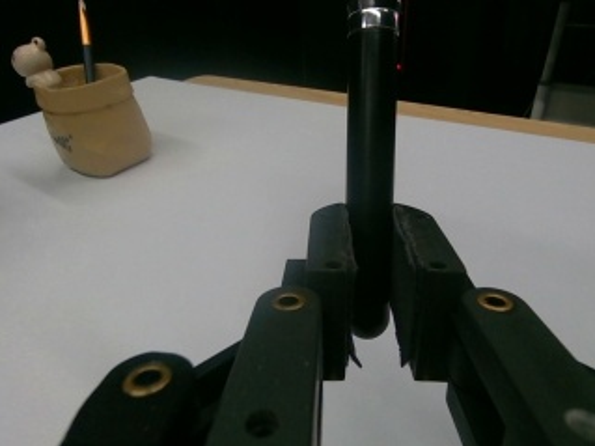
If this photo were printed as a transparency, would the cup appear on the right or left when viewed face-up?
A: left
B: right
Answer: A
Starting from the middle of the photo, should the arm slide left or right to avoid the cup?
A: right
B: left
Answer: A
